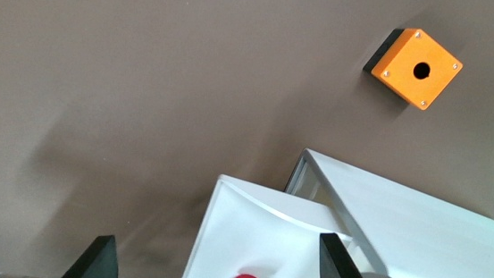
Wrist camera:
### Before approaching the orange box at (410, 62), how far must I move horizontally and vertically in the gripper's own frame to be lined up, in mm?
The gripper should go 222 mm right and 94 mm up.

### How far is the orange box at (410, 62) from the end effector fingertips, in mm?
It's 361 mm.

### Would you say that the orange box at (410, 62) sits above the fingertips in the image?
Yes.

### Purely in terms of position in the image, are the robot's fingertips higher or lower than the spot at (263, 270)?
The robot's fingertips are higher in the image.

